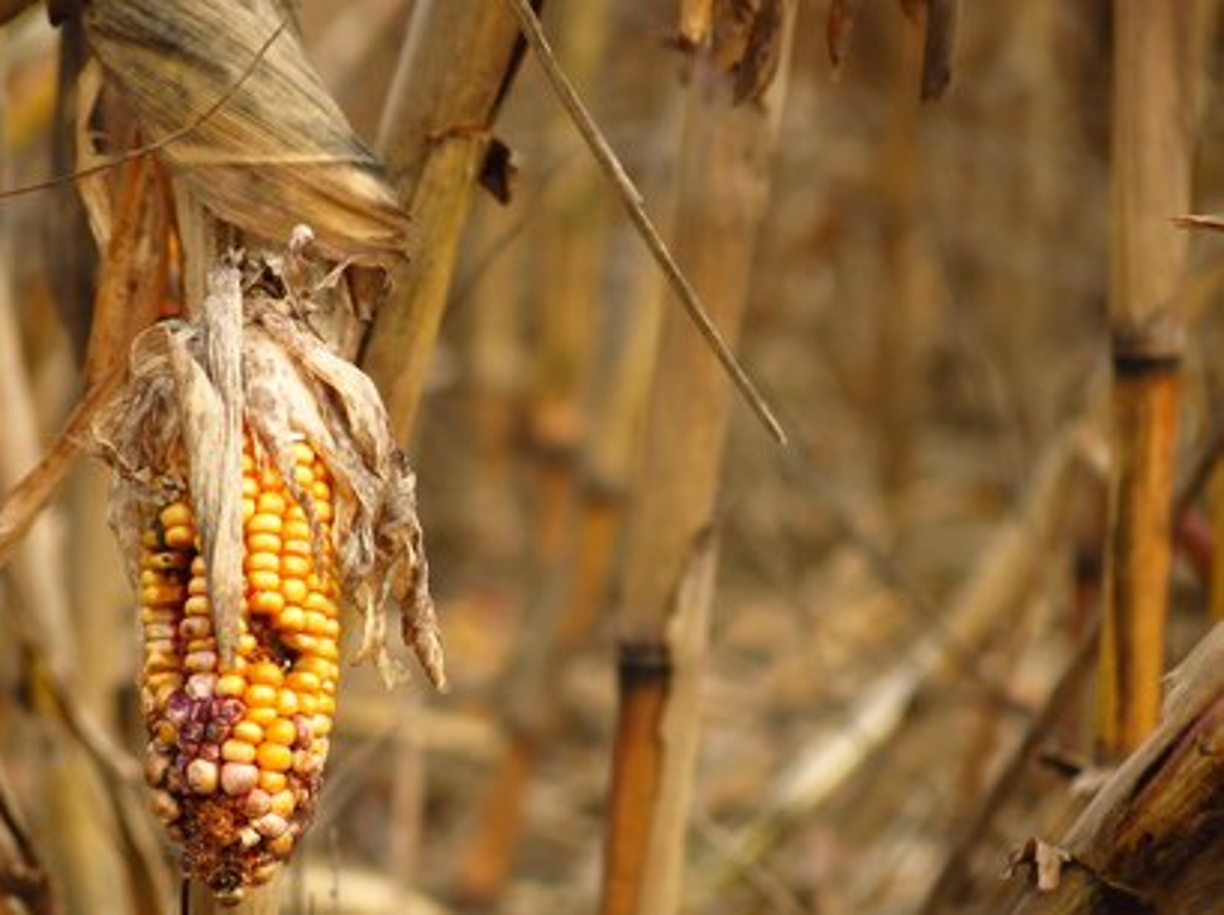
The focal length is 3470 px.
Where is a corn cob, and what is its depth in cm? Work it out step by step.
Pixel: (246, 689)
Opposite edges: (222, 892), (252, 444)
Span in the image = sqrt((252 - 222)^2 + (892 - 444)^2) = 449 px
Actual span: about 13.3 cm
Distance from the camera = focal length * actual span / span in the image = 3470 * 13.3 / 449 = 102.8 cm
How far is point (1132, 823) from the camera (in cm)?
112.3
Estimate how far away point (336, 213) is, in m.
1.112
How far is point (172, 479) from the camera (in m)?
1.052
